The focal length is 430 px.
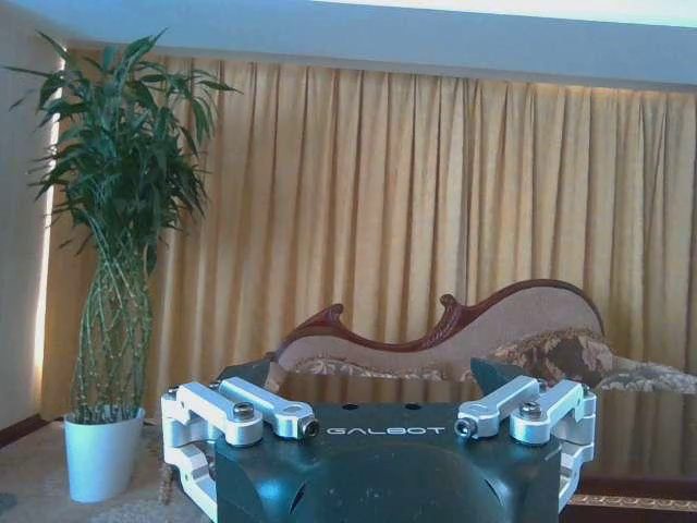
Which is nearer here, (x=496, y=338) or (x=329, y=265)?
(x=496, y=338)

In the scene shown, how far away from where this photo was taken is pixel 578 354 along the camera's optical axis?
6.099ft

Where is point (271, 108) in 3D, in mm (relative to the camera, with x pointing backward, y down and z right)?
(-2696, -998, -496)

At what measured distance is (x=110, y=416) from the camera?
195.4cm

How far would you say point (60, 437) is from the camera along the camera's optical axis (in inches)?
96.70

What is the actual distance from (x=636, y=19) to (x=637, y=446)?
2.087 metres

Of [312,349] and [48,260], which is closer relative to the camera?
[312,349]

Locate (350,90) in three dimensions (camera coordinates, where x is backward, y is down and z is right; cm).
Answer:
(-271.5, -111.6, -0.2)

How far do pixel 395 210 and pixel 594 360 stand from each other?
1372mm

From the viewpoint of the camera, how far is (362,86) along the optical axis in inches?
107.04

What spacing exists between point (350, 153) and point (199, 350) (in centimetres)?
153.6

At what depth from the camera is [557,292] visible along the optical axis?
215.4 centimetres

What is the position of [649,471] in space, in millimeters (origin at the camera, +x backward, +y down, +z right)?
(-554, 266, 390)

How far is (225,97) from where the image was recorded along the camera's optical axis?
8.805 feet

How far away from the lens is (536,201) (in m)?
2.760

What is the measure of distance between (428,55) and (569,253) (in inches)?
59.28

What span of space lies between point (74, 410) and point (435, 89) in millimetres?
2617

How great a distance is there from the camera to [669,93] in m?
2.796

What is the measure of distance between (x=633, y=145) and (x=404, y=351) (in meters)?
2.092

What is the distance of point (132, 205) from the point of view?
1867mm

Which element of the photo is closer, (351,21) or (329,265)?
(351,21)
